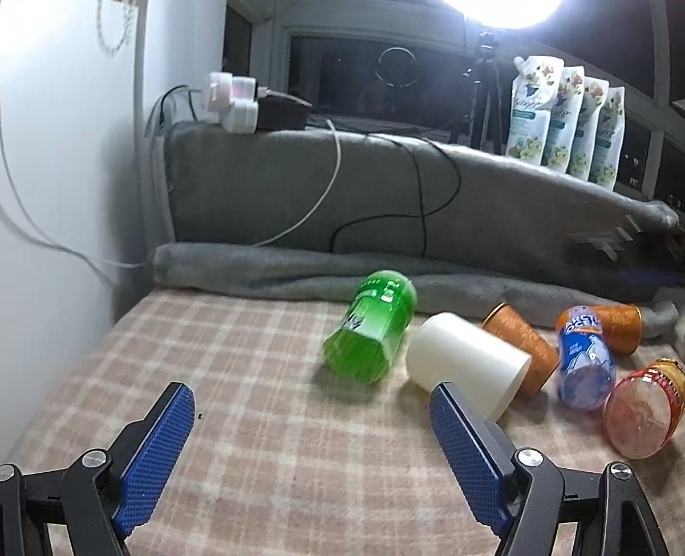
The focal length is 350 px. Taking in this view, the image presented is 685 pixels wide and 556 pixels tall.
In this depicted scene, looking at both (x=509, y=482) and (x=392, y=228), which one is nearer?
(x=509, y=482)

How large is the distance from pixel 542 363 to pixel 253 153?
1.266 feet

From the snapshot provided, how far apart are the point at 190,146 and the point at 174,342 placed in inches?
9.64

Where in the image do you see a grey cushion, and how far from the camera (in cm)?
(433,187), 40.4 cm

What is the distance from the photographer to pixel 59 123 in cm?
24.3

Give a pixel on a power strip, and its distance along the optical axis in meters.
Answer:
(239, 102), 0.356 meters

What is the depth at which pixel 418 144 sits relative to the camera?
1.285ft

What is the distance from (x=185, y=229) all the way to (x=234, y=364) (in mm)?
231

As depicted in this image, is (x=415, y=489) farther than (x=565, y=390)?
No

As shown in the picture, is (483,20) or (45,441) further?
(483,20)

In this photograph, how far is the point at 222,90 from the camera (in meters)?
0.348

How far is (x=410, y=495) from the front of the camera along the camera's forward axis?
20.3 centimetres

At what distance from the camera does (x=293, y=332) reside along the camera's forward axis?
35.9 cm

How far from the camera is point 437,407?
10.7 cm

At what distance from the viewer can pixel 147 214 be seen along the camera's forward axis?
1.428 ft

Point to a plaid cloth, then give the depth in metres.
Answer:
[261, 483], 0.199 metres

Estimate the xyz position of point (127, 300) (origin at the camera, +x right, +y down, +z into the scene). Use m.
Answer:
(-0.299, 0.029, 0.425)

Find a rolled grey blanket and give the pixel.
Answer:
(376, 266)

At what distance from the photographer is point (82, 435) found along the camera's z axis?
0.646ft

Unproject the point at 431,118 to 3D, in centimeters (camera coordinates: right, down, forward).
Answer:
(30.7, -53.6, 107.3)

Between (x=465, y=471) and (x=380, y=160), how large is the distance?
36.7cm
